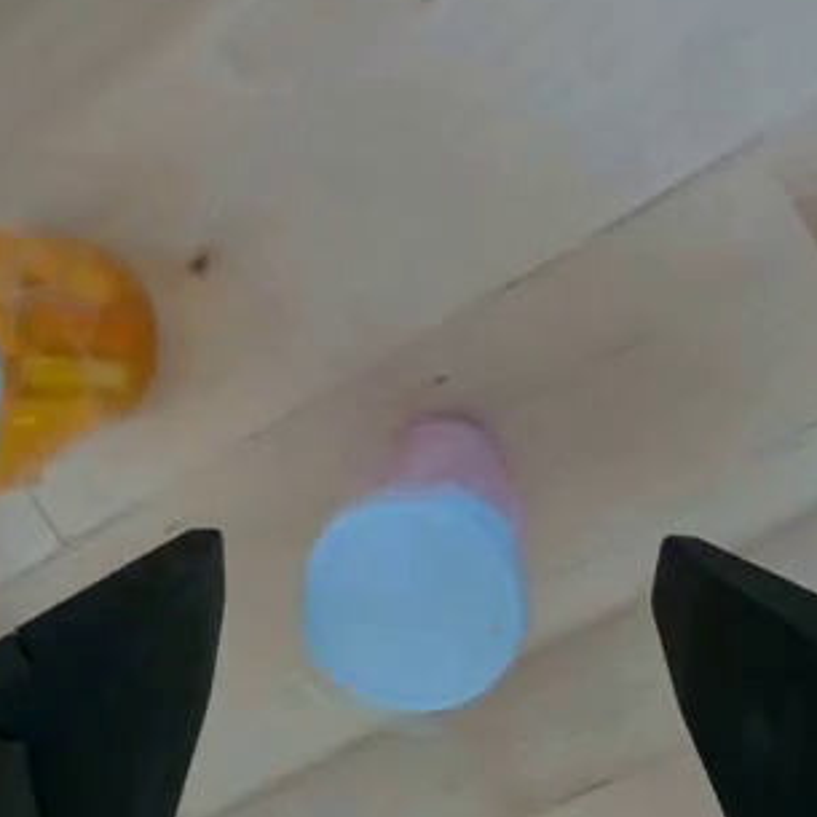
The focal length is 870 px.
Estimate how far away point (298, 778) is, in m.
0.179
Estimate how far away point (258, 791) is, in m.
0.181
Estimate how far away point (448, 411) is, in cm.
15.8
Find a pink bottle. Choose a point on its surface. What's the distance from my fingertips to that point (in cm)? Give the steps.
Where the fingertips would meet: at (444, 581), depth ≈ 11.0 cm
Pink bottle: at (416, 582), depth ≈ 10.0 cm
Ahead = object depth − fingertip depth = 10.0 − 11.0 = -1.0 cm
Right of the fingertips ≈ -0.4 cm
Down from the fingertips ≈ -0.2 cm
Straight-line distance = √(ahead² + right² + down²) = √((-1.0)² + (-0.4)² + (-0.2)²) = 1.1 cm
